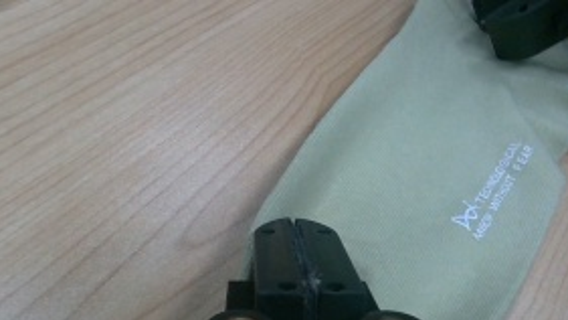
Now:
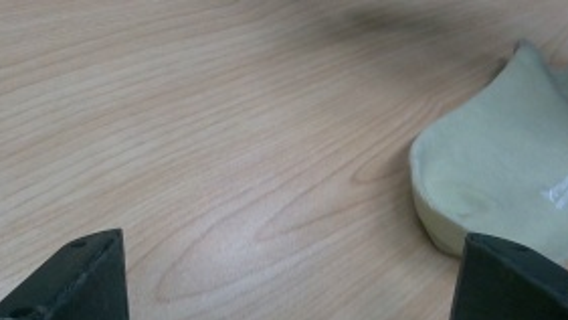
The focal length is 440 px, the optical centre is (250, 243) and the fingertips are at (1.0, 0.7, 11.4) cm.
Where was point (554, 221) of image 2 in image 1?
[474, 261]
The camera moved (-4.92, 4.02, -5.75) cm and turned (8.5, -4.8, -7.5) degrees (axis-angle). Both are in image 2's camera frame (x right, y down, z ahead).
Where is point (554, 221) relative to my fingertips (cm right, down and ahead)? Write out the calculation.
Match in image 1: (474, 261)
Lens distortion: small
With the camera's turn undone = (474, 261) rotated by (-8.5, 4.8, 7.5) degrees = (519, 364)
Shift in y = 364 - 221 = 143 px
Pixels from centre = 364 - 243 = 121 px
Depth = (focal length * move down - pixels from centre * move ahead) / shift = (440 * 4.02 - 121 * (-5.75)) / 143 = (1768.8 - (-695.75)) / 143 = 2464.55 / 143 = 17.2 cm
Right of the camera: about 12.0 cm
Down from the camera: about -0.9 cm
From the fingertips = (right, down, depth) - fingertips = (12.0, -0.9, 17.2) - (1.0, 0.7, 11.4) = (11.0, -1.6, 5.8) cm
If I closed now, would that point be between the fingertips? no
